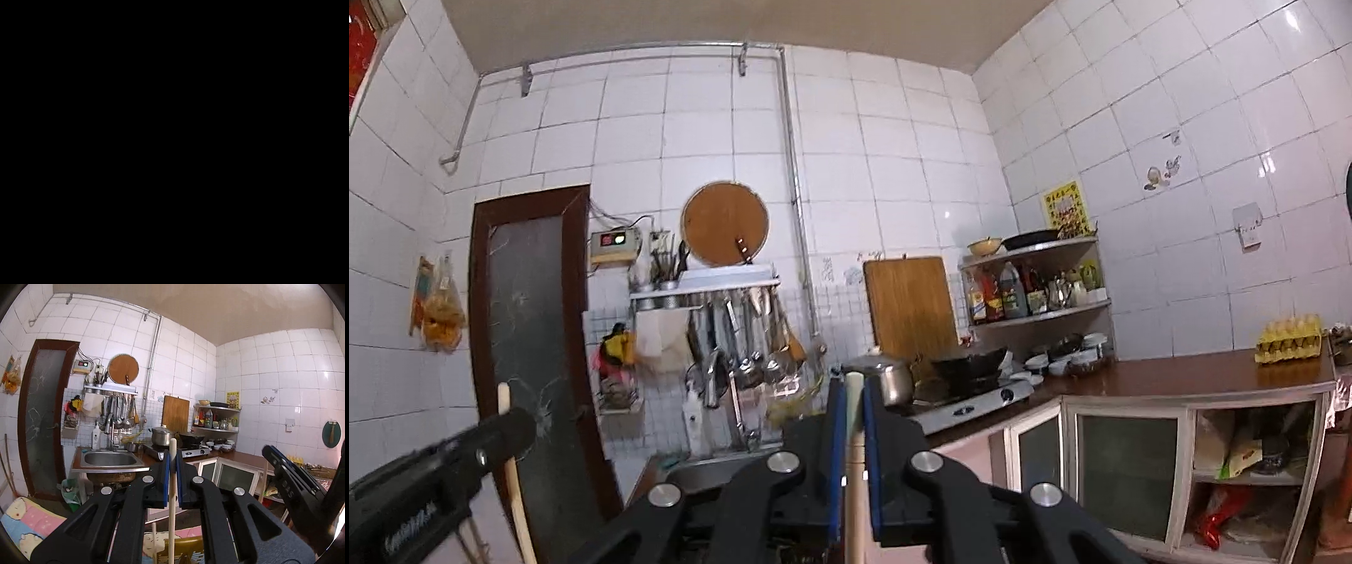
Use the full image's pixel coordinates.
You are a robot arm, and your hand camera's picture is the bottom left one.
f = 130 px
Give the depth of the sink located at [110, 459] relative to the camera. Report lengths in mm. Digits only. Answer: 1031
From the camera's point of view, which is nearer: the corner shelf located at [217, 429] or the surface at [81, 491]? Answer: surface at [81, 491]
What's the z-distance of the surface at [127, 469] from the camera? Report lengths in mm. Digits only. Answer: 887
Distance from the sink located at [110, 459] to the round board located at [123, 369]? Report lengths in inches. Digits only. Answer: 38.2
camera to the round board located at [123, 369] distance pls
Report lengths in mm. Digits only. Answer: 1358
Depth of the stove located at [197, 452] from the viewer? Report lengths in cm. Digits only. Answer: 141.5
